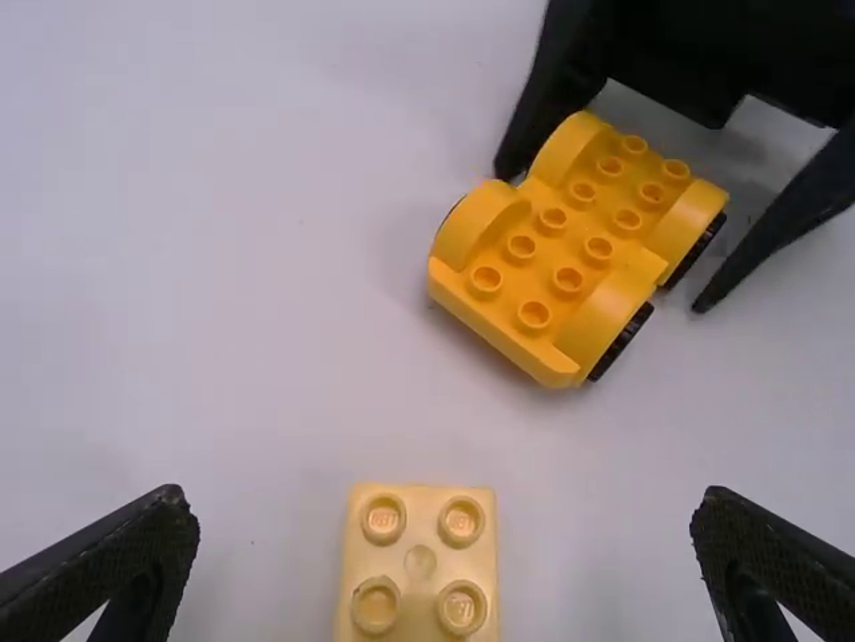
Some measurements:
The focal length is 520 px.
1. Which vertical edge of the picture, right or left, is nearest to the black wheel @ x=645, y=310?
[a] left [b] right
b
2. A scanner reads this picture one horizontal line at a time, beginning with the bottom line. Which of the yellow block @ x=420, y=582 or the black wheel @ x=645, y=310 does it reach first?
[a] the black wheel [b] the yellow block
b
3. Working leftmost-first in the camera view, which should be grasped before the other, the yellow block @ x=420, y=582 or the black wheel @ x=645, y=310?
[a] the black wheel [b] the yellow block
b
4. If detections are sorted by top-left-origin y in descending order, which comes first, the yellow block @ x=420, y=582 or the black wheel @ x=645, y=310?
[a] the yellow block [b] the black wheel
a
